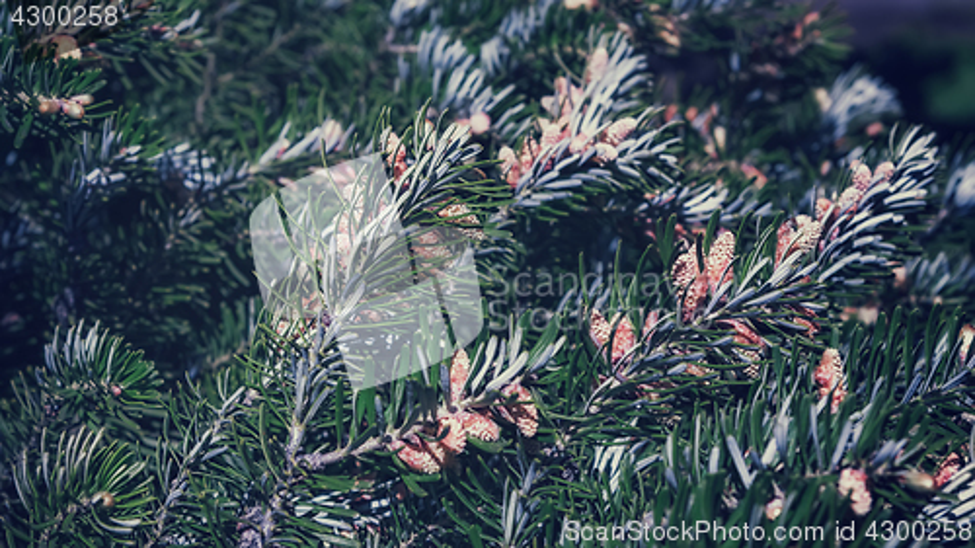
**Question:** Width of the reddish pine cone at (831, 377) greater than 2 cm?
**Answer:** No.

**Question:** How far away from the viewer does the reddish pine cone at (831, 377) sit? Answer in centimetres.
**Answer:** About 22.8 cm.

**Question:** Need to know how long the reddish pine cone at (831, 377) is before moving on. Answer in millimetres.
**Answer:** About 21 mm.

